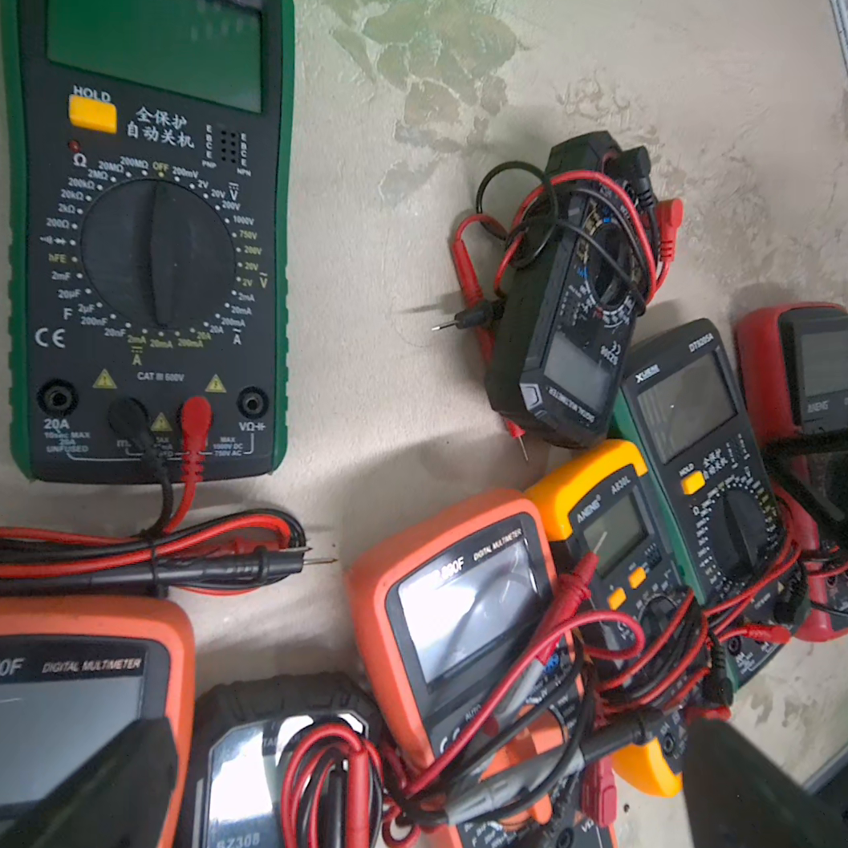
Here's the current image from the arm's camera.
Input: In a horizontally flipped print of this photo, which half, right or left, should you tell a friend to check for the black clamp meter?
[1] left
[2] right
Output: 2
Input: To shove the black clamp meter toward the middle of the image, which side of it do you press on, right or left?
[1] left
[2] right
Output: 1
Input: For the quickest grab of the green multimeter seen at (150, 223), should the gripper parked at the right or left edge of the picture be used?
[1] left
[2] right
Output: 1
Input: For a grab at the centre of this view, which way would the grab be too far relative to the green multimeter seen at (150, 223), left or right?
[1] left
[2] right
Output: 2
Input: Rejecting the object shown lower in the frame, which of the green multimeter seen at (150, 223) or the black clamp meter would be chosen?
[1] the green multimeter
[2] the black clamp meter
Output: 1
